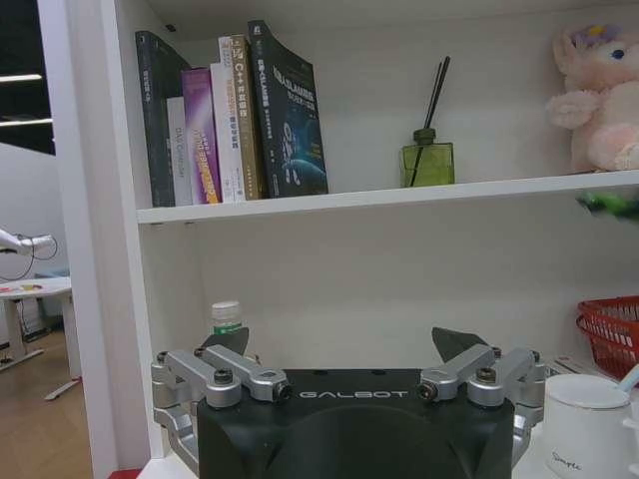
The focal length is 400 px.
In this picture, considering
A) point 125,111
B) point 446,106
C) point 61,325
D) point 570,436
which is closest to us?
point 570,436

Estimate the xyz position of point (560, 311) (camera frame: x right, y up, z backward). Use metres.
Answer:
(0.465, -0.129, -0.761)

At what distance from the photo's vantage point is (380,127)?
741 millimetres

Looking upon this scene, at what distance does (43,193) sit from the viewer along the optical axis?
466.5 centimetres

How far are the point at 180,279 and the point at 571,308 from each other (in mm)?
731

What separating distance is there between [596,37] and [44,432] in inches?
114.37

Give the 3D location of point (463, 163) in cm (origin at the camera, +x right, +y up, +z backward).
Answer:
(27.1, 15.7, -74.7)

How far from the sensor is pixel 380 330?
0.766 metres

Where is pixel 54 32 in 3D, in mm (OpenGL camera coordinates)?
(-505, 404, -738)

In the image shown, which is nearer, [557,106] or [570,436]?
[570,436]

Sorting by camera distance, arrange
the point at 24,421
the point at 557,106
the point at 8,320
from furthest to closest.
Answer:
the point at 8,320 → the point at 24,421 → the point at 557,106

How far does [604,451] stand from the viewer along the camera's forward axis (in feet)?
1.348

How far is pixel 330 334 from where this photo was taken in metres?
0.768

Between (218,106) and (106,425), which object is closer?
(218,106)

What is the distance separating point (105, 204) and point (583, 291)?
94.6 cm

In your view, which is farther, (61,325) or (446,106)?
(61,325)

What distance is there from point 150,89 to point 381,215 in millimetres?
436

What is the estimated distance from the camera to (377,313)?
76.4 centimetres

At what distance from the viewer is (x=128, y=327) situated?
70.7cm

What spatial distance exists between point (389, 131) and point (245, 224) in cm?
32.4

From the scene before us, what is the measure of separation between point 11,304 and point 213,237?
365.2cm

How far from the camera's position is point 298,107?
0.653m

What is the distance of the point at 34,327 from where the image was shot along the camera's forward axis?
14.163 ft
